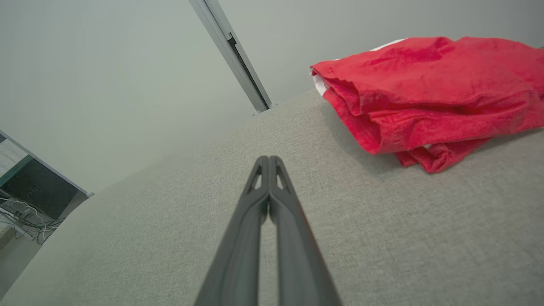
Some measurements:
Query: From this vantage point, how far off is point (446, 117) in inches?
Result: 6.7 inches
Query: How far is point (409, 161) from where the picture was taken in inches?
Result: 7.5 inches
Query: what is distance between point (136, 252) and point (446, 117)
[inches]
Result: 15.2 inches
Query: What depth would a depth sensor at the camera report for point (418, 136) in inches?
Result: 6.8 inches
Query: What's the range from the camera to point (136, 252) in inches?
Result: 10.9 inches
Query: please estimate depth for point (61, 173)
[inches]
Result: 37.1 inches
